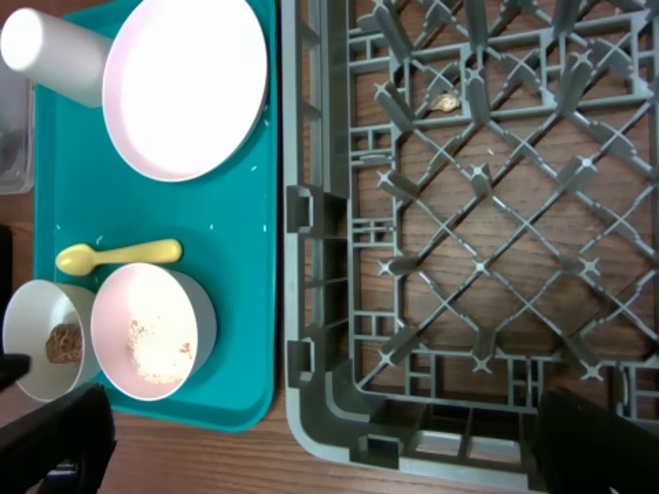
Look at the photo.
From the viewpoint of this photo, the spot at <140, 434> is 44.8 centimetres away.
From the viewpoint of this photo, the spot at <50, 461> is 7.4 centimetres away.
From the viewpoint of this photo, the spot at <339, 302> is 34.0 centimetres away.
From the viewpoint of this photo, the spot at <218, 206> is 40.9 centimetres away.
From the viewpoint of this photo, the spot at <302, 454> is 38.0 centimetres away.
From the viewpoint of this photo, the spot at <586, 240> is 30.0 centimetres away.
